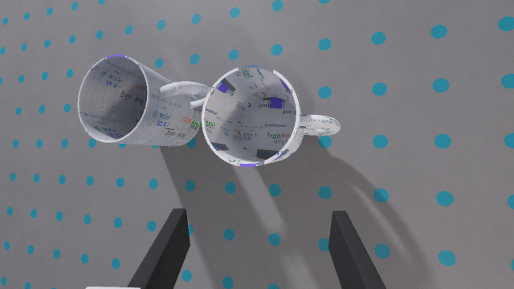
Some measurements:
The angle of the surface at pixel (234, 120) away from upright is 3°.
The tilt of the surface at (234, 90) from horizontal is 87°.
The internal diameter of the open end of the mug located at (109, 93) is 6.9 centimeters.
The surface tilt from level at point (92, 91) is 89°.
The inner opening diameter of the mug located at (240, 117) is 6.9 centimeters.
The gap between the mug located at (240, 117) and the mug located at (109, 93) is 1.4 centimeters.
